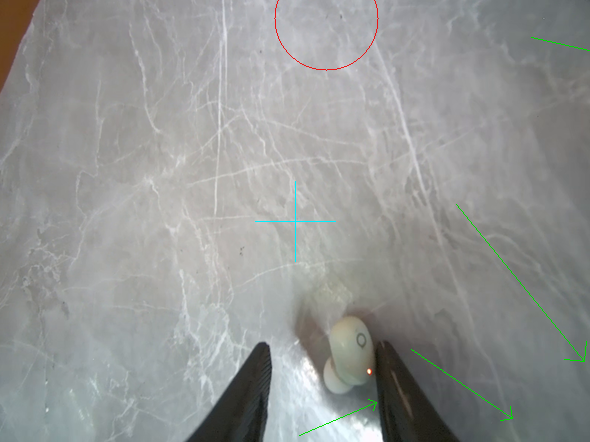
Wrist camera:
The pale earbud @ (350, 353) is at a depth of nine centimetres.
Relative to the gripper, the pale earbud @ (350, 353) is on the right.
